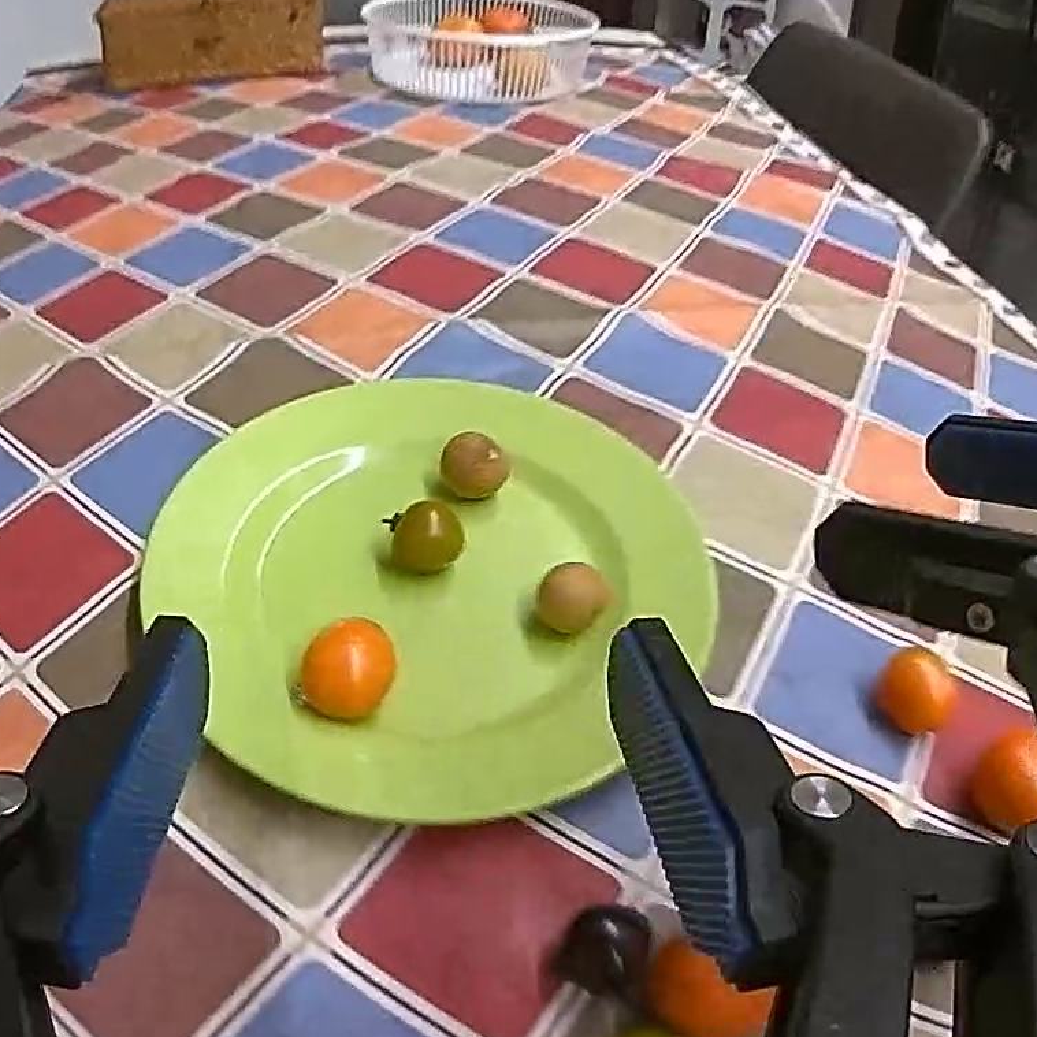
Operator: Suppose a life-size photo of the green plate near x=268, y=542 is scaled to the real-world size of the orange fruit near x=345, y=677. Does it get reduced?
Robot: yes
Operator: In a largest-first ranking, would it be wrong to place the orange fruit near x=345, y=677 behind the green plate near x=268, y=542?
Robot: no
